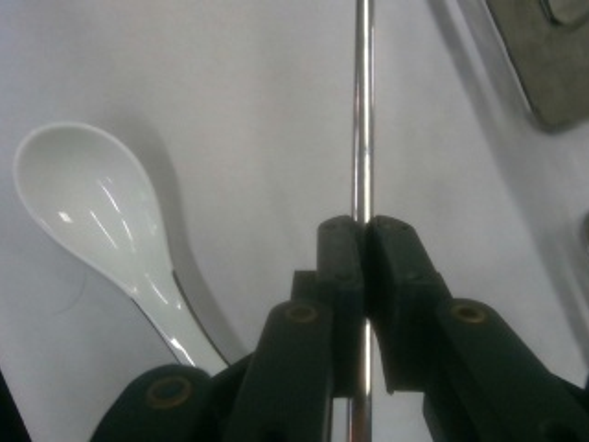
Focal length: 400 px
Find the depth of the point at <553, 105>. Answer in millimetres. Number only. 155
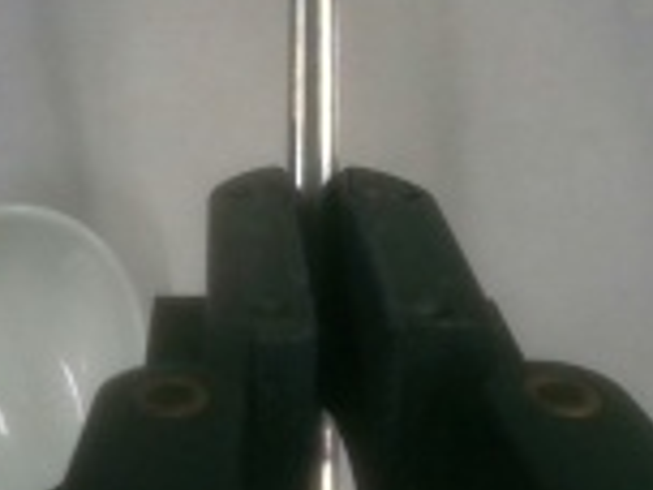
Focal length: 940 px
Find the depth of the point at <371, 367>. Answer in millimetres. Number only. 78
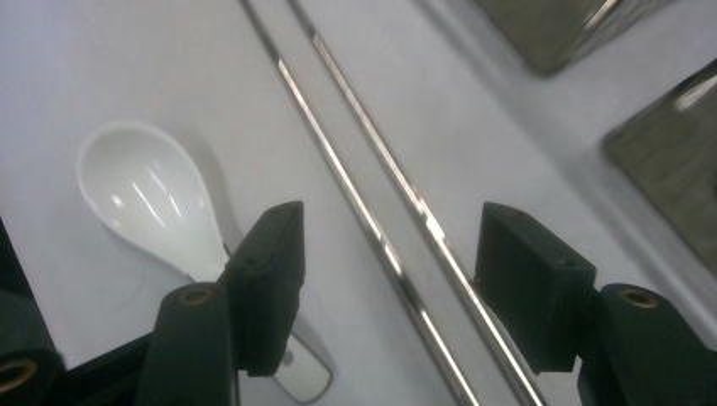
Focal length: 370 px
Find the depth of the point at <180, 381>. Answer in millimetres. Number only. 48
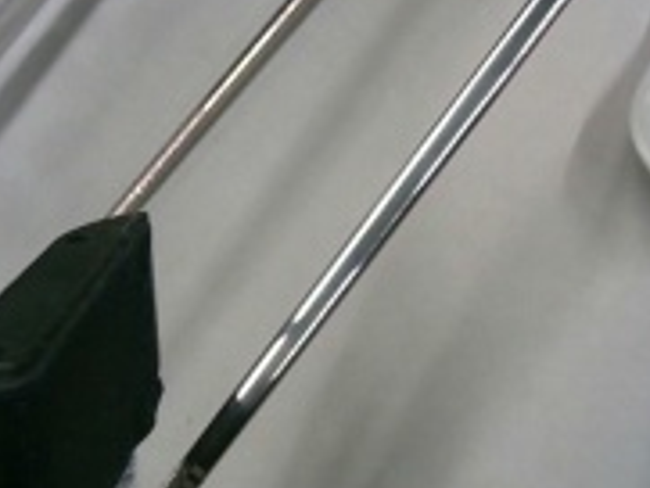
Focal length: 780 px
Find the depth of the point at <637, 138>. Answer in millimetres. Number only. 165
